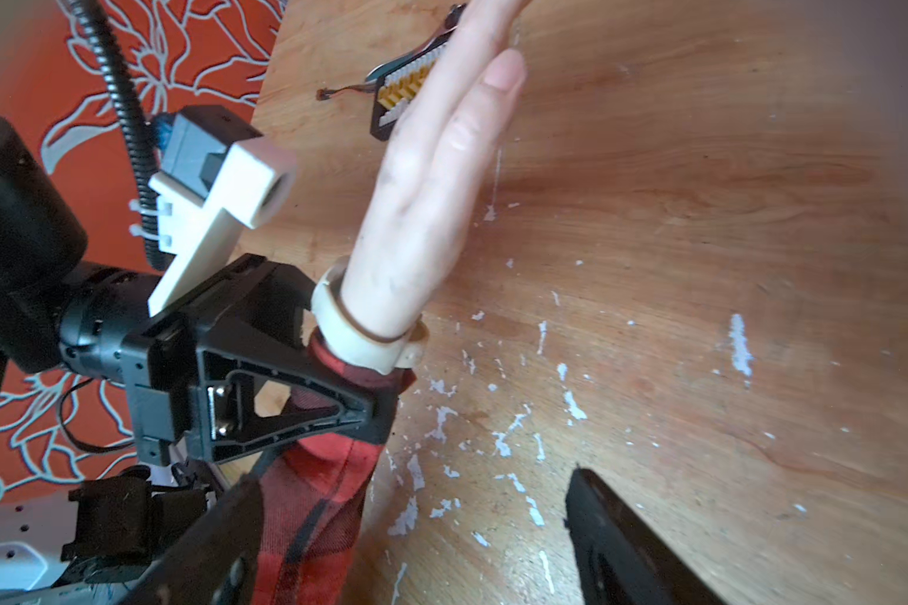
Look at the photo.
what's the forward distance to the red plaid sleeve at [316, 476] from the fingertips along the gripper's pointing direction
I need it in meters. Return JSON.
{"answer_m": 0.071}
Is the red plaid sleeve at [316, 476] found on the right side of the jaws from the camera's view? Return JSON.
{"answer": false}
